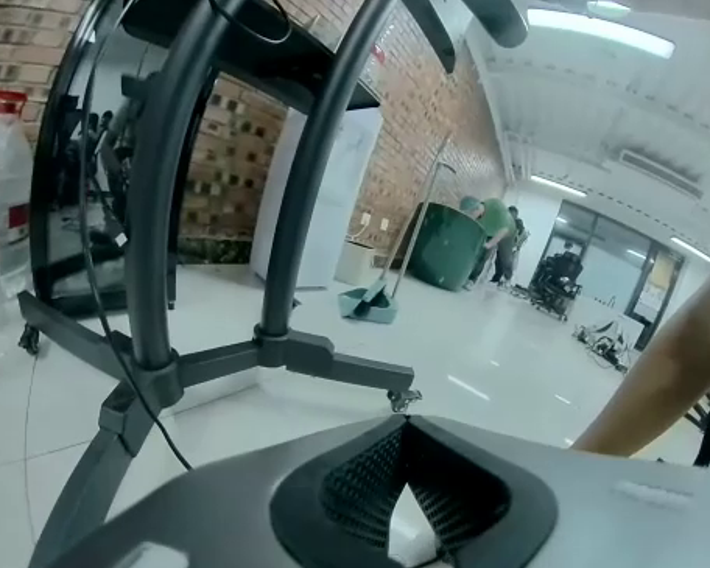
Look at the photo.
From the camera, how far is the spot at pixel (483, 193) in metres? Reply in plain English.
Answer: The camera is separated from the spot at pixel (483, 193) by 3.32 metres.
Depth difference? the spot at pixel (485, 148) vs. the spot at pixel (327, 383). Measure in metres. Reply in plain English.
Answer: Subtracting the depth of the spot at pixel (327, 383) from that of the spot at pixel (485, 148) gives 2.18 metres.
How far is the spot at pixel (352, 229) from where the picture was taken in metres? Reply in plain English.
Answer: From where the picture was taken, the spot at pixel (352, 229) is about 1.78 metres away.
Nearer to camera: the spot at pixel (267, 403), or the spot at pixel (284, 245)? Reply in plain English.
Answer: In this photo, of the spot at pixel (267, 403) and the spot at pixel (284, 245), the one closer to the camera is the spot at pixel (284, 245).
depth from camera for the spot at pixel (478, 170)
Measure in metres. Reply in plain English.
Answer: The picture puts the spot at pixel (478, 170) at a depth of 2.85 metres.
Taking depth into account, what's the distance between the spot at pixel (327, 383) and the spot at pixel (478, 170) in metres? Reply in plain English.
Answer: Measured point to point, the spot at pixel (327, 383) and the spot at pixel (478, 170) are 3.46 metres apart.
